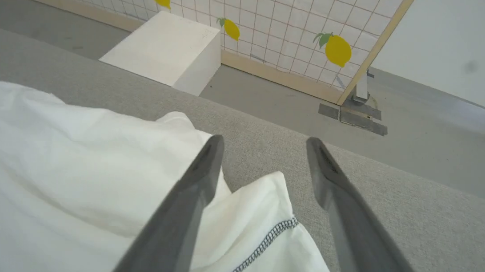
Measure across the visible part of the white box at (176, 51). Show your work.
Actual span: about 29.0 cm
Opposite edges: (130, 34), (218, 67)
Span in pixels = sqrt((218 - 130)^2 + (67 - 34)^2) = 94 px
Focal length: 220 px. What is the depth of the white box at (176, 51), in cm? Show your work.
Depth = focal length * actual span / span in pixels = 220 * 29.0 / 94 = 67.9 cm
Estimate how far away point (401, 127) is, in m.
0.79
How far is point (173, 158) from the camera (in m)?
0.16
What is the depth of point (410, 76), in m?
0.82
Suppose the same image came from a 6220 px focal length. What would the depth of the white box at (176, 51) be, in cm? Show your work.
Depth = focal length * actual span / span in pixels = 6220 * 29.0 / 94 = 1918.9 cm
